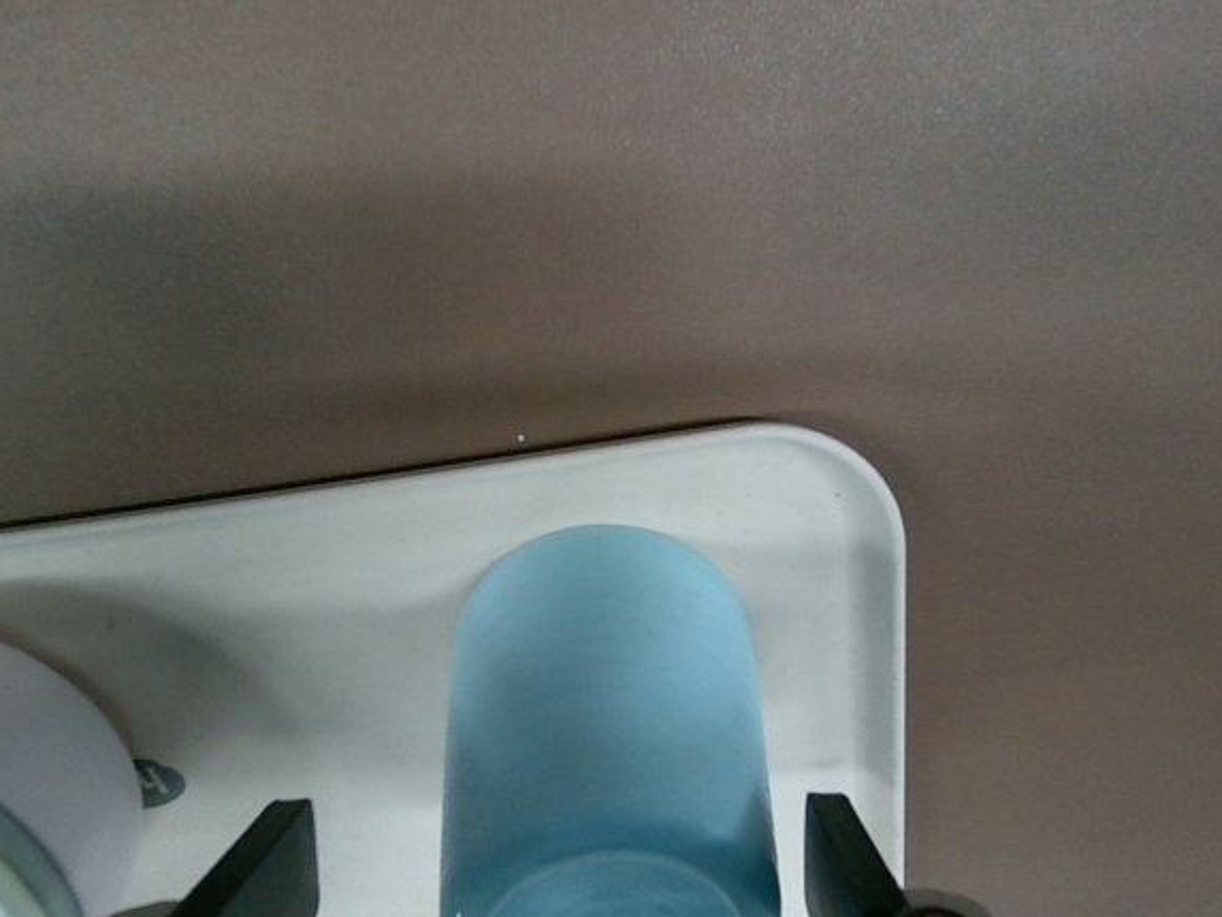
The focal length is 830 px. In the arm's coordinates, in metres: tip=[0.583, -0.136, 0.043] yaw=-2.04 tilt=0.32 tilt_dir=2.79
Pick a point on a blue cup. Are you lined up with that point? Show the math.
Blue cup: at (606, 875)
Going straight down, the gripper lands at: (564, 812)
Gap right in the picture ≈ 0.007 m
Gap up in the picture ≈ 0.019 m, after correcting for the viewing angle (in raw pixels, the point is below the landing spot)
Picture right, in the arm's axes = (cos(yaw), sin(yaw)) = (cos(-2.04), sin(-2.04)) = (-0.452, -0.892)
Picture up, in the arm's axes = (-sin(yaw), cos(yaw)) = (0.892, -0.452)
Move = gap right × picture right + gap up × picture up = 0.007 × (-0.452, -0.892) + 0.019 × (0.892, -0.452) = (0.014, -0.015) m
New position = tip + move = (0.583, -0.136) + (0.014, -0.015) = (0.597, -0.151) m
Length of the move = √(0.014² + (-0.015)²) = 0.021 m
Lined up (within 0.02 m)? 0.021 ≥ 0.02, so no
